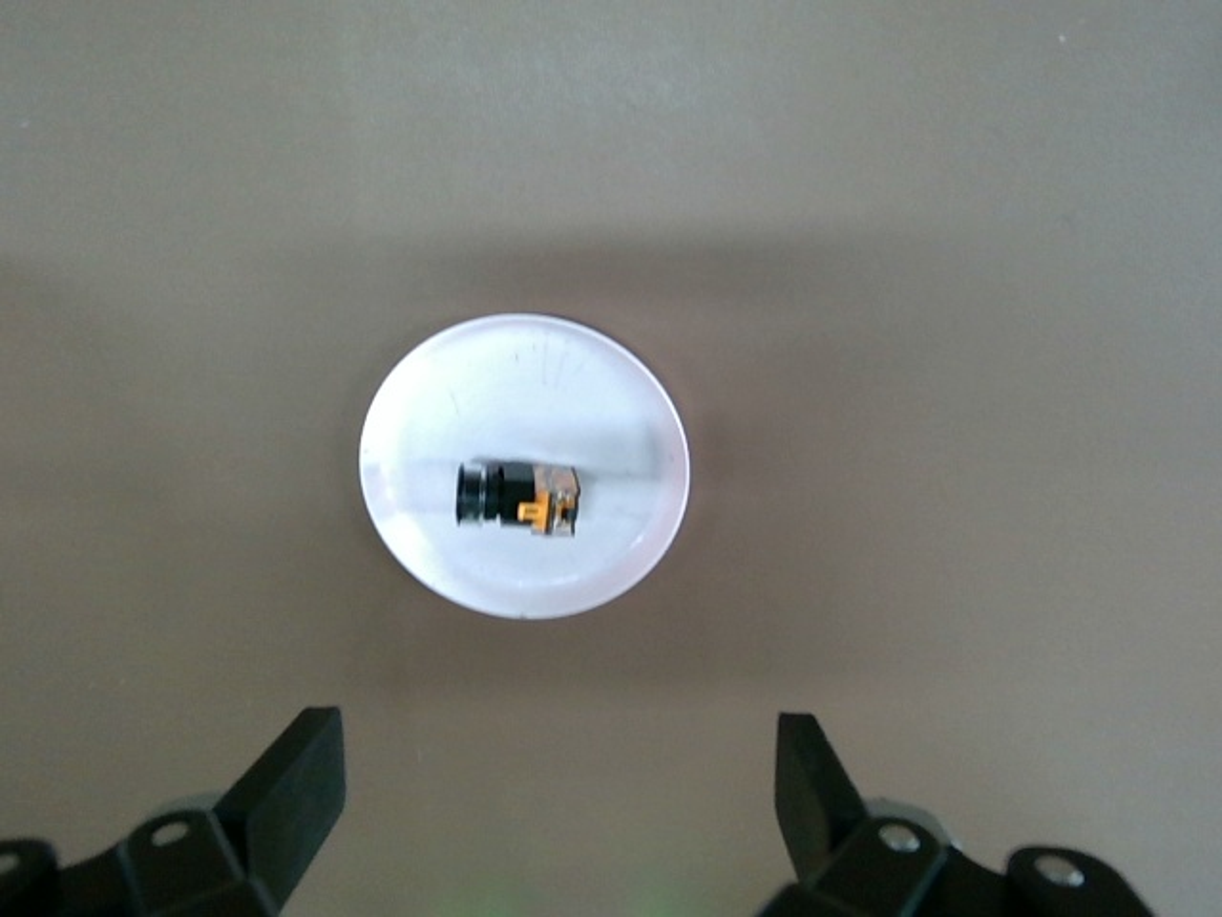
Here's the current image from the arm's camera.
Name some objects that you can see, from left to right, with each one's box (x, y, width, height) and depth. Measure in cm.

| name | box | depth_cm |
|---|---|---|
| white round plate | [361, 315, 328, 304] | 41.3 |
| black cylindrical electronic component | [456, 462, 124, 73] | 40.2 |

